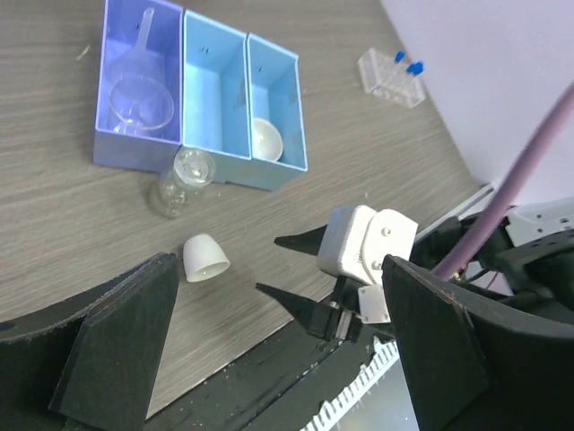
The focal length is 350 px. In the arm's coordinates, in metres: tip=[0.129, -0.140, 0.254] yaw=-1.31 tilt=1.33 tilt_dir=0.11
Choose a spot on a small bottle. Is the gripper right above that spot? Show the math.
Small bottle: at (180, 186)
Spot straight below the gripper: (151, 321)
Gap right in the image ≈ -0.005 m, after correcting for the viewing angle (in raw pixels, the point is right of the landing spot)
Gap up in the image ≈ 0.112 m
Image right, in the arm's axes = (cos(yaw), sin(yaw)) = (cos(-1.31), sin(-1.31)) = (0.258, -0.966)
Image up, in the arm's axes = (-sin(yaw), cos(yaw)) = (0.966, 0.258)
Move = gap right · image right + gap up · image up = -0.005 · (0.258, -0.966) + 0.112 · (0.966, 0.258) = (0.107, 0.034) m
Goal = tip + move = (0.129, -0.140) + (0.107, 0.034) = (0.236, -0.106) m
Length of the move = √(0.107² + 0.034²) = 0.112 m
Lined up (within 0.02 m)? 0.112 ≥ 0.02, so no
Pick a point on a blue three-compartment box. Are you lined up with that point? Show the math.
Blue three-compartment box: at (230, 78)
Spot straight below the gripper: (151, 321)
Gap right in the image ≈ 0.045 m
Gap up in the image ≈ 0.294 m
Image right, in the arm's axes = (cos(yaw), sin(yaw)) = (cos(-1.31), sin(-1.31)) = (0.258, -0.966)
Image up, in the arm's axes = (-sin(yaw), cos(yaw)) = (0.966, 0.258)
Move = gap right · image right + gap up · image up = 0.045 · (0.258, -0.966) + 0.294 · (0.966, 0.258) = (0.296, 0.032) m
Goal = tip + move = (0.129, -0.140) + (0.296, 0.032) = (0.425, -0.108) m
Length of the move = √(0.296² + 0.032²) = 0.298 m
Lined up (within 0.02 m)? 0.298 ≥ 0.02, so no
